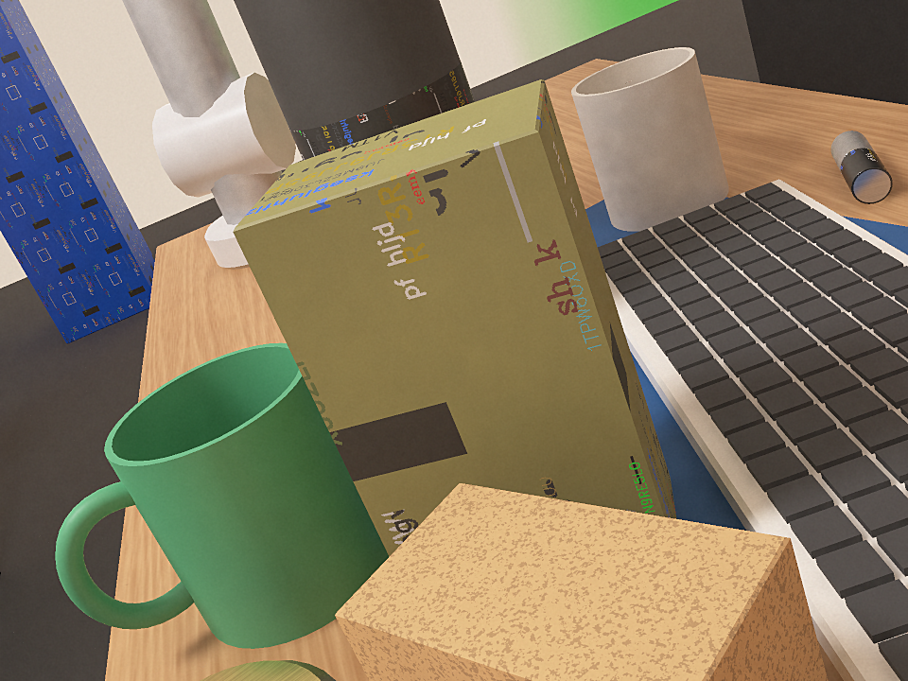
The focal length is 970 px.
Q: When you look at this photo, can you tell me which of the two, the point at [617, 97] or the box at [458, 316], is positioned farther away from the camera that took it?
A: The point at [617, 97]
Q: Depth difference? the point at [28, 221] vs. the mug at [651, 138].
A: Around 103.5 inches
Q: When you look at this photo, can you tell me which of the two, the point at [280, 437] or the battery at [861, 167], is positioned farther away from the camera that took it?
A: The battery at [861, 167]
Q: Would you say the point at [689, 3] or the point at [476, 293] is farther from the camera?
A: The point at [689, 3]
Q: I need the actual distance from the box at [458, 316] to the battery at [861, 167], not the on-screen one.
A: Around 13.3 inches
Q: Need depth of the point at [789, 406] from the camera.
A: Around 14.3 inches
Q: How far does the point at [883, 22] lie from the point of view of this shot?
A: Around 37.1 inches
